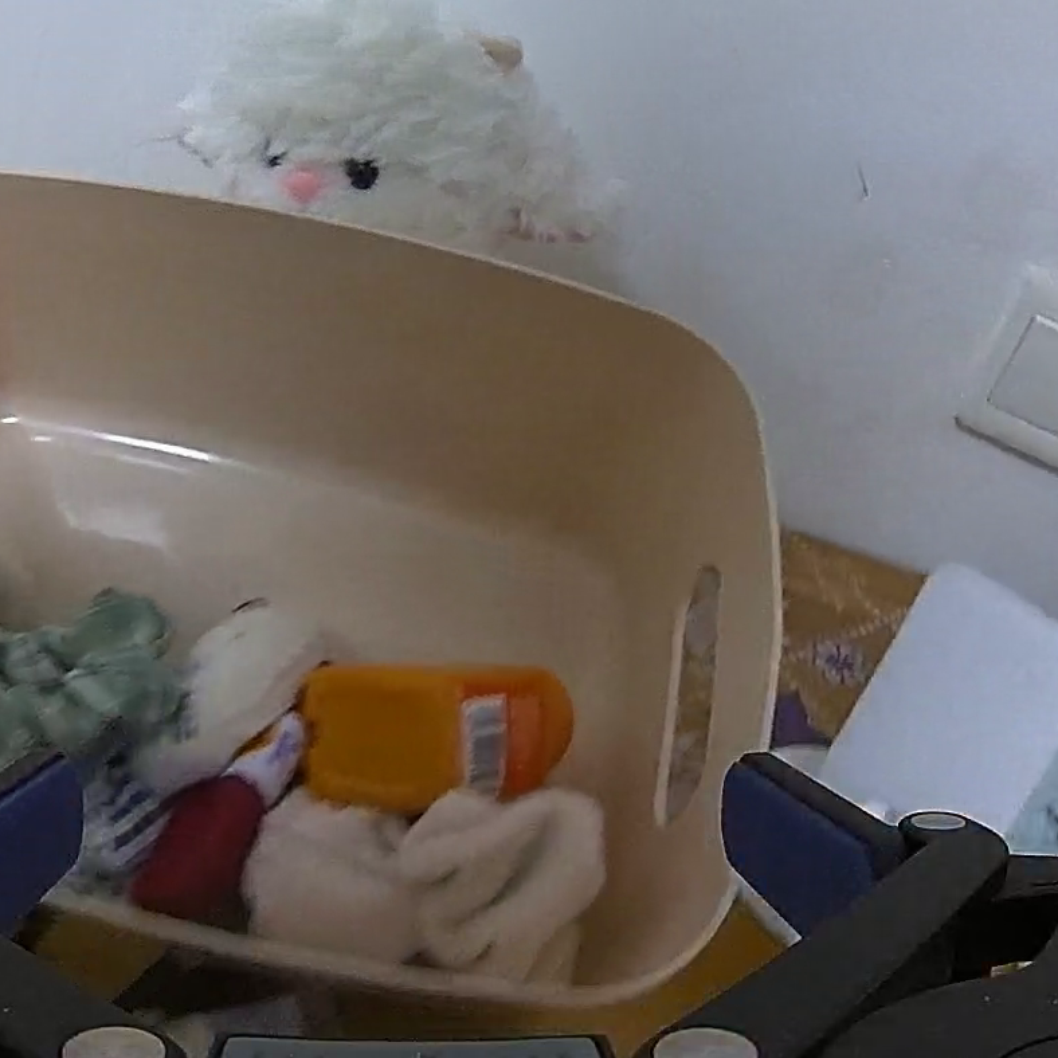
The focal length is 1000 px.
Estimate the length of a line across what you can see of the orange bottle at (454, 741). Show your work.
Physical size ≈ 7.6 cm
Edge pixels: (306, 739), (570, 744)
Size in the image = √((570 - 306)² + (744 - 739)²) = 264 px
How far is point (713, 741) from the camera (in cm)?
23.8
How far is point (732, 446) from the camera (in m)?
0.27
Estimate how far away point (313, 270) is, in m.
0.30
